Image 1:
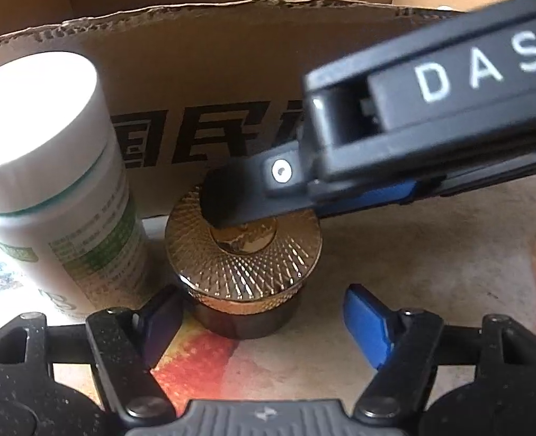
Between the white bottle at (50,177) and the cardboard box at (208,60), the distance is 7 cm.
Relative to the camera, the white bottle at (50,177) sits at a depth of 9 cm.
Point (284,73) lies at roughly 14 cm from the camera.
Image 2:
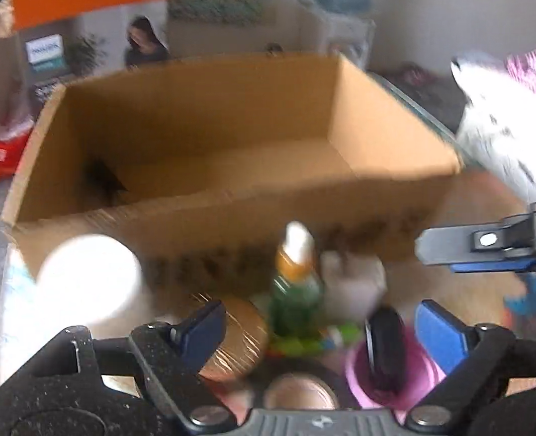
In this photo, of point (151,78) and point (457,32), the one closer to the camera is point (151,78).
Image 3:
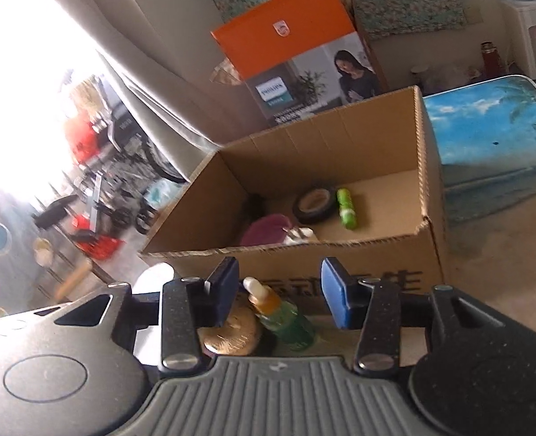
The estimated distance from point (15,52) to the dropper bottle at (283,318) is 262 cm.
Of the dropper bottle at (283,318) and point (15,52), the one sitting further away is point (15,52).
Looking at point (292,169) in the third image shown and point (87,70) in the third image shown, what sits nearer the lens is point (292,169) in the third image shown.
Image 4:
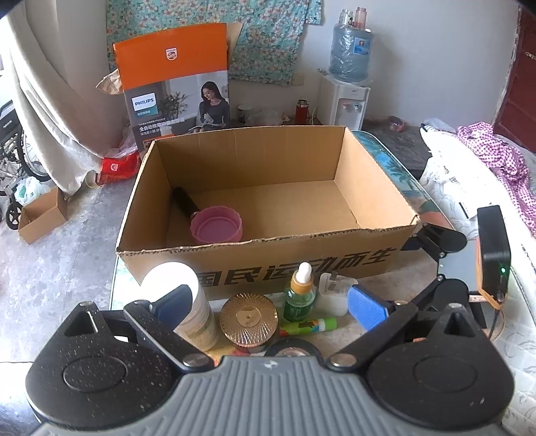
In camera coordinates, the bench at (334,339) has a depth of 26 cm.
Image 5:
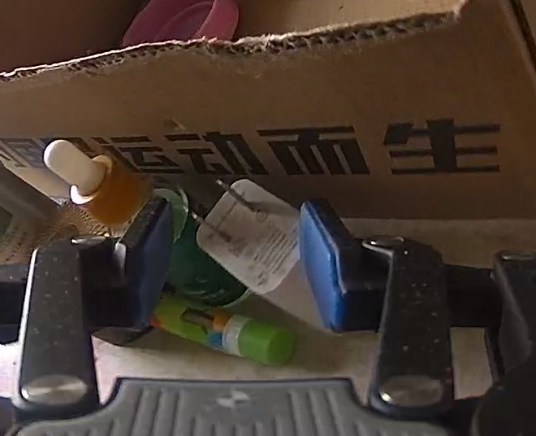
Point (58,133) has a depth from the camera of 24 cm.
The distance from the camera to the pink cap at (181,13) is 36 cm.
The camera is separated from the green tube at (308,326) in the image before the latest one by 26 cm.
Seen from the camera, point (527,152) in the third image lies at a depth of 32 cm.
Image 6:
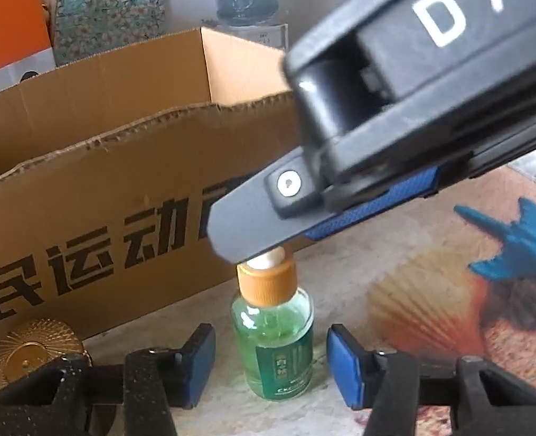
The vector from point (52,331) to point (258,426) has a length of 11 cm.
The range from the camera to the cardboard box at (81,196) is 16 cm.
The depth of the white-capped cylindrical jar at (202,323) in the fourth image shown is 21 cm.
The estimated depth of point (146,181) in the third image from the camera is 198 cm.
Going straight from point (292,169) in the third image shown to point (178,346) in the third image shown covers 45 cm.
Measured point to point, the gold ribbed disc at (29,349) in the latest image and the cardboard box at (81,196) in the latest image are 8 cm apart.
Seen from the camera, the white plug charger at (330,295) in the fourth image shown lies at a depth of 25 cm.
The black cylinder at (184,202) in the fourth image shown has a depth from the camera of 38 cm.
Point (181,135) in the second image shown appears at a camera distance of 41 cm.
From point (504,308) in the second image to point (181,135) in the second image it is 38 cm.
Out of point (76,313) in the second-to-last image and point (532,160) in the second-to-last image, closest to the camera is point (76,313) in the second-to-last image.
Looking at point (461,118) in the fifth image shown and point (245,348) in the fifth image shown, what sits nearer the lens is point (461,118) in the fifth image shown.
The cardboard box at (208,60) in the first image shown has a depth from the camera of 13 cm.
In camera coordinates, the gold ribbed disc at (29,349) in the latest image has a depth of 15 cm.
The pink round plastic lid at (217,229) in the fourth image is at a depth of 36 cm.
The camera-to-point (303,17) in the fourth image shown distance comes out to 117 cm.
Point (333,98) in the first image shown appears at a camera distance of 6 cm.
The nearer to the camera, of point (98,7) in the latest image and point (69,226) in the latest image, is point (69,226) in the latest image.
